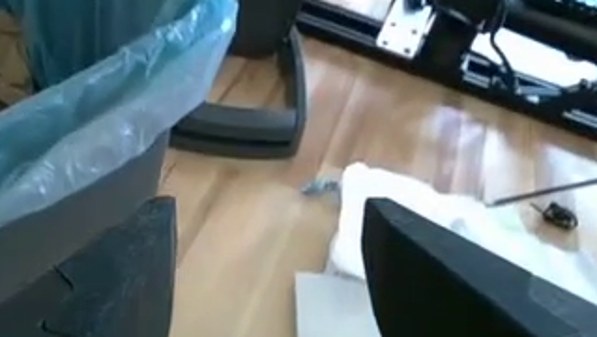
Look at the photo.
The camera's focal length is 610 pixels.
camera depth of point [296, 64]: 669 mm
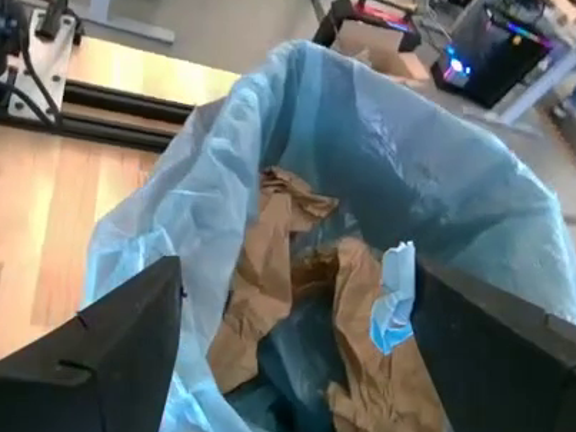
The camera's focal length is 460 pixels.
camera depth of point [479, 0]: 3206 mm
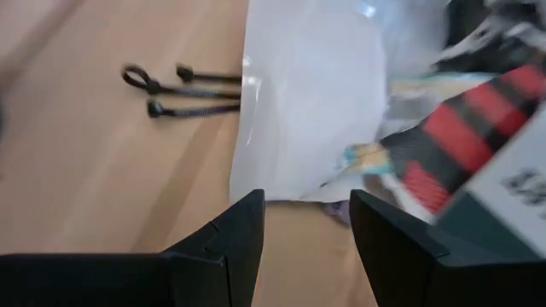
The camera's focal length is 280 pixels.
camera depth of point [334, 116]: 174 mm
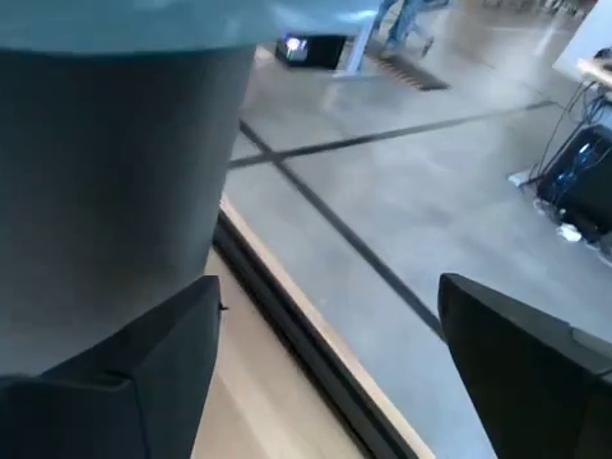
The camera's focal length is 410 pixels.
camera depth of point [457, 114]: 3170 mm
